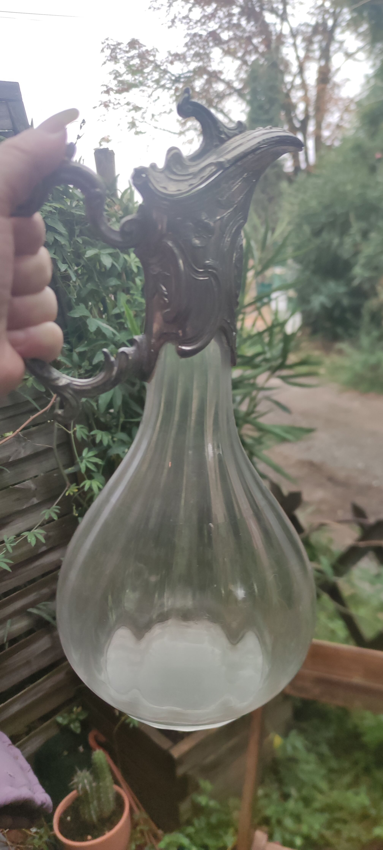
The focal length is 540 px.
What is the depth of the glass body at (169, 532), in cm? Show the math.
Opposite edges: (169, 342), (171, 729)
Real size ~ 19.7 cm
Size in pixels = sqrt((171 - 169)**2 + (729 - 342)**2) = 387 px
Distance = focal length * real size / size in pixels = 540 * 19.7 / 387 = 27.5 cm
